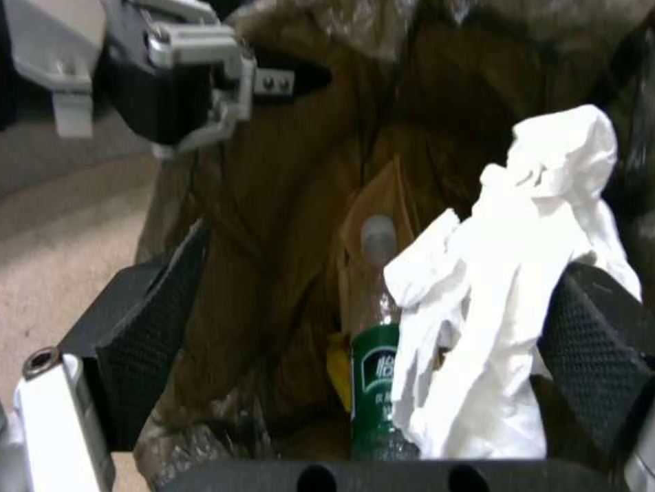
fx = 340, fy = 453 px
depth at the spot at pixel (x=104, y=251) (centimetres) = 71
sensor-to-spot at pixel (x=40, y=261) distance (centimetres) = 72
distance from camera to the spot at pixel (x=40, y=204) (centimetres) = 81
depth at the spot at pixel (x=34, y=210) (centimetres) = 80
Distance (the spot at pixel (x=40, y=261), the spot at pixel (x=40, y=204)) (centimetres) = 15
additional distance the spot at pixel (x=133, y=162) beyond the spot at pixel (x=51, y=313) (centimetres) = 15
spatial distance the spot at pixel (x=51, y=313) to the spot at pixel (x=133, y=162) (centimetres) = 30
